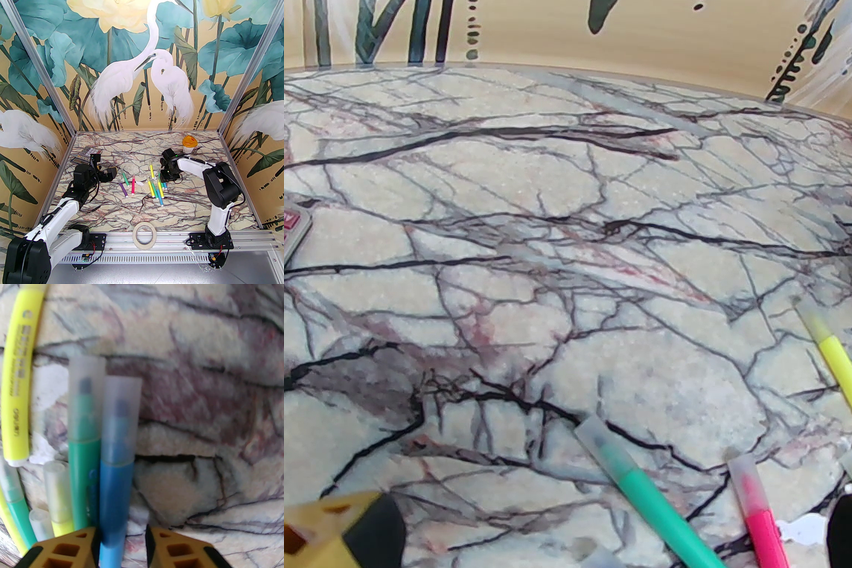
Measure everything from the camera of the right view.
[request] up/down in my cam frame to face the green pen at column 669, row 521
[reply] down
[request] vertical gripper-frame offset to the pink pen at column 773, row 564?
[reply] down by 15.5 centimetres
[request] Check: the pink pen at column 773, row 564 lies to the left of the end effector? True or false?
[reply] false
[request] Identify whether the green pen at column 669, row 521 is left or right of the gripper in the image.
[reply] right
